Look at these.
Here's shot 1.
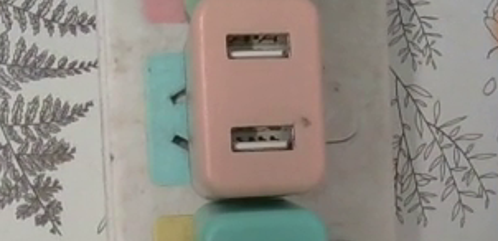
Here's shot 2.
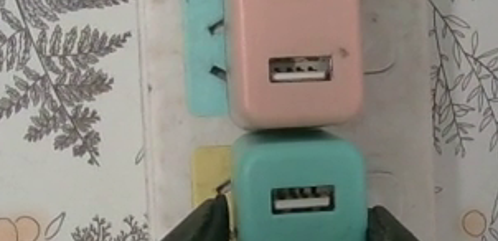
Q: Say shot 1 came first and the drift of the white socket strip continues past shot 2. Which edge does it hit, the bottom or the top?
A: the top
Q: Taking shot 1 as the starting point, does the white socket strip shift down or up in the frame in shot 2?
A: up
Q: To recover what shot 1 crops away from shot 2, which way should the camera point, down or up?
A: down
